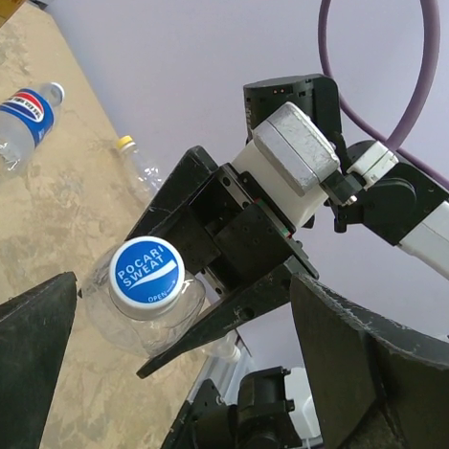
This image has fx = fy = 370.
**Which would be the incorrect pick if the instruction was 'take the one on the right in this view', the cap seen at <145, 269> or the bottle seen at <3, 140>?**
the bottle

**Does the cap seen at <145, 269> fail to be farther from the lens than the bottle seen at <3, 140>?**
yes

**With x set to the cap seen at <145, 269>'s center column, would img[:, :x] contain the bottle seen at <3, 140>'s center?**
yes

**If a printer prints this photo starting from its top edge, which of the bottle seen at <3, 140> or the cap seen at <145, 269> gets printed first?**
the bottle

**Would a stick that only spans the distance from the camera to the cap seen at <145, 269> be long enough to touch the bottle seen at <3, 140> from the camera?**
no

